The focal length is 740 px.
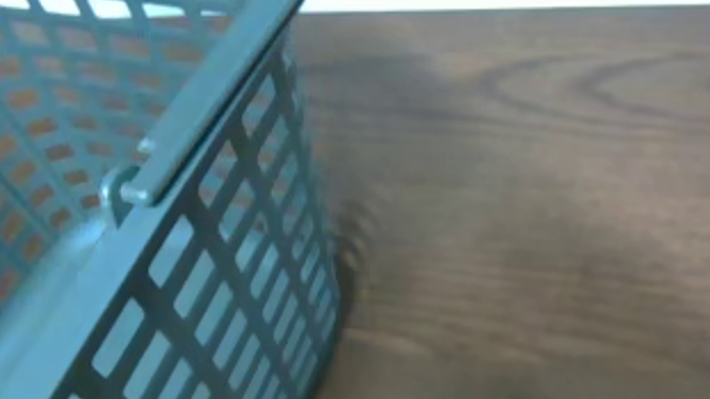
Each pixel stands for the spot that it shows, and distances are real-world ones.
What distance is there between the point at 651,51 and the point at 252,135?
429mm

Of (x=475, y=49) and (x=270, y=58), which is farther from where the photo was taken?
(x=475, y=49)

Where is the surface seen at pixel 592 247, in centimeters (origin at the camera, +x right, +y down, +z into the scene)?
(16.5, 3.3, 50.3)

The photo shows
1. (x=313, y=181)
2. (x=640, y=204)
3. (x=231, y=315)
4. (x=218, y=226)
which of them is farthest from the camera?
(x=640, y=204)

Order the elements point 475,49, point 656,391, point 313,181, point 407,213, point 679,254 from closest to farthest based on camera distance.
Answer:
point 313,181, point 656,391, point 679,254, point 407,213, point 475,49

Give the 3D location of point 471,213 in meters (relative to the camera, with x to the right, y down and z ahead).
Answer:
(0.086, 0.010, 0.544)

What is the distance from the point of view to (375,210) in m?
0.564

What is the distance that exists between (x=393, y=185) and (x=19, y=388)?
0.401 m

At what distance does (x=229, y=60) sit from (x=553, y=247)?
1.054 feet

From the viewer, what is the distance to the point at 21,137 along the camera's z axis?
51.5 cm

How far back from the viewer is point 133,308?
25.3 centimetres

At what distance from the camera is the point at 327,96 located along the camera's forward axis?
0.653 metres

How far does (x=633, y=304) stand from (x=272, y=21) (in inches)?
12.61

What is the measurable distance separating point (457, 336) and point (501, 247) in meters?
0.076

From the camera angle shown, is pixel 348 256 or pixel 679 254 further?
pixel 348 256

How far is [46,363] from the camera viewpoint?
0.200m

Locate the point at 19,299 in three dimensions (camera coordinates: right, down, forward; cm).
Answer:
(-24.0, 7.3, 54.6)

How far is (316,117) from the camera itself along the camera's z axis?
640 mm

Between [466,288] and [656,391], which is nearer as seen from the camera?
[656,391]

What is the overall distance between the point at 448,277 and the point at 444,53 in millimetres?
231

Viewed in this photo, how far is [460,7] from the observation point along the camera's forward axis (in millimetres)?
689

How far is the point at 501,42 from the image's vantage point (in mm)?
651

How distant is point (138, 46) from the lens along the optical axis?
440 mm
